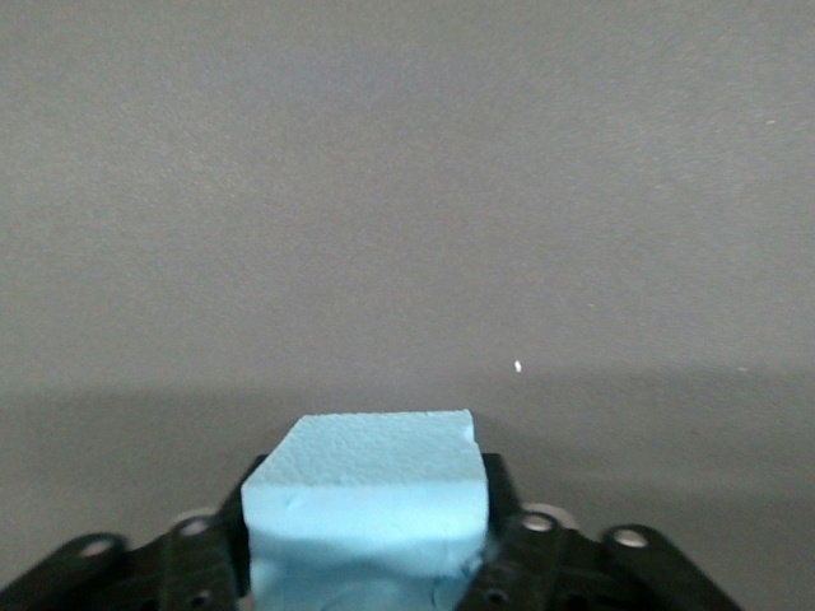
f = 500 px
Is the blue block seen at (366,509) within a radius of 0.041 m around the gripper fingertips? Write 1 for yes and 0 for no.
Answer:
0
